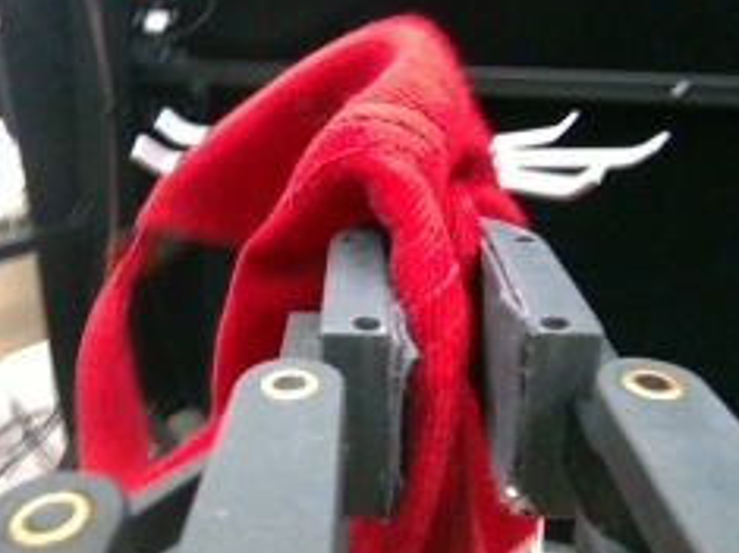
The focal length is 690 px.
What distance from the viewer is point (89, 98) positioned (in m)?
1.411

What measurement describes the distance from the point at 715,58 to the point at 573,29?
0.718 ft

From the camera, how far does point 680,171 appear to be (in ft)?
3.584

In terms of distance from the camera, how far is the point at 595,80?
3.558ft

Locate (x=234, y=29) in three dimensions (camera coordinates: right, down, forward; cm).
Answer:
(-27.5, -50.2, 135.6)

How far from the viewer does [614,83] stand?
107.6 cm

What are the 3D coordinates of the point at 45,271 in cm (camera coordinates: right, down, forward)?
(-68.7, -1.1, 143.8)

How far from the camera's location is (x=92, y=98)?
1.407 m

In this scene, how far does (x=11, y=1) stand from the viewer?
127.0 cm

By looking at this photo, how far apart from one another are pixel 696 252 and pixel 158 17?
114.2cm

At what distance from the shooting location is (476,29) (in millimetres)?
1161

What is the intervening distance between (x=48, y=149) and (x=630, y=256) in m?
1.164

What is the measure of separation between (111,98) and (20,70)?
0.178m

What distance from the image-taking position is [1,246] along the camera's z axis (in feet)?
4.220

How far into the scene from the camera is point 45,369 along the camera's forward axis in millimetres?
1795

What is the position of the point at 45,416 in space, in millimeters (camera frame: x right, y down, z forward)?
(-857, 369, 1812)

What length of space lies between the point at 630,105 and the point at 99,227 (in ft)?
3.613

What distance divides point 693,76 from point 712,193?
187 mm
